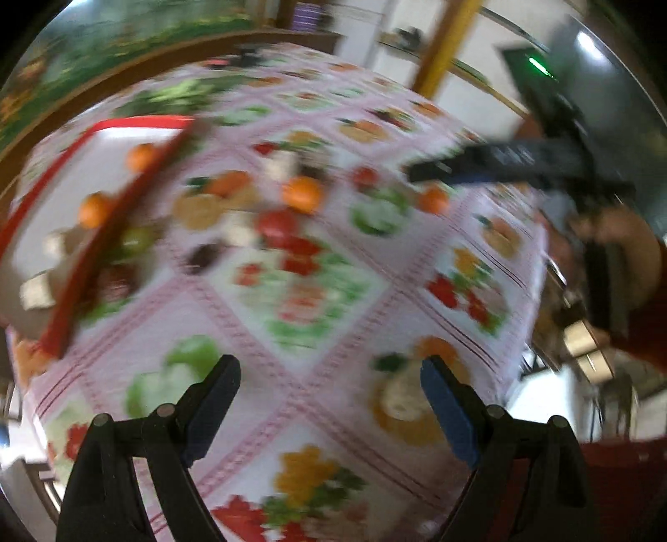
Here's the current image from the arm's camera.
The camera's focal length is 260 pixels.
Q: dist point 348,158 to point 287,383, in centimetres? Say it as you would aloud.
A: twenty-five centimetres
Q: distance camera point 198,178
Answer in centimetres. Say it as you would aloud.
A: twenty-two centimetres
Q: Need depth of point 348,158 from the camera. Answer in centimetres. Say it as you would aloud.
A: twenty-eight centimetres
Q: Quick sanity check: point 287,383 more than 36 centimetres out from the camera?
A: nope
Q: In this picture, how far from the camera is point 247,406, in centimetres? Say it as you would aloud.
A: fourteen centimetres
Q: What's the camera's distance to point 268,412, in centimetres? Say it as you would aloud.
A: fourteen centimetres
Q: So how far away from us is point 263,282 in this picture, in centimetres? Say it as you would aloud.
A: nineteen centimetres
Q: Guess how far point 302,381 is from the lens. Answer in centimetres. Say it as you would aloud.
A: sixteen centimetres
